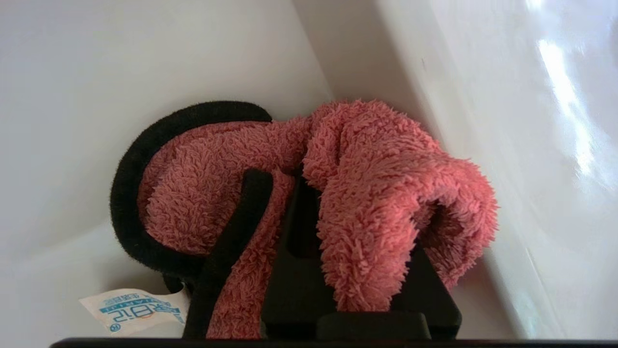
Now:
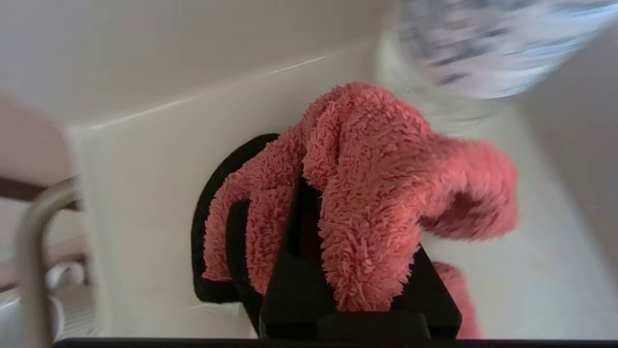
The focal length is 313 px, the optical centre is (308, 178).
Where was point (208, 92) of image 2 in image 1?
out of view
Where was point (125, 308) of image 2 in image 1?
out of view
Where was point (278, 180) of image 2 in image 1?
moved
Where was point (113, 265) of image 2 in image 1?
out of view
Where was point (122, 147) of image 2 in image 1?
out of view
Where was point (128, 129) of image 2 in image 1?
out of view
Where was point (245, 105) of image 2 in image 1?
out of view
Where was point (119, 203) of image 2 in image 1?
out of view
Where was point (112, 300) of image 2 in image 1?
out of view
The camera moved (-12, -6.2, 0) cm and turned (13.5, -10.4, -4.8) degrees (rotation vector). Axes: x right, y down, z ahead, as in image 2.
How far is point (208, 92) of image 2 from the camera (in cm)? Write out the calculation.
Same point in image 1: out of view, so can't triangulate
Depth by eye ≈ 17.7 cm
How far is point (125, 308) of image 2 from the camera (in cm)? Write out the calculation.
Same point in image 1: out of view, so can't triangulate
Depth by eye ≈ 14.7 cm
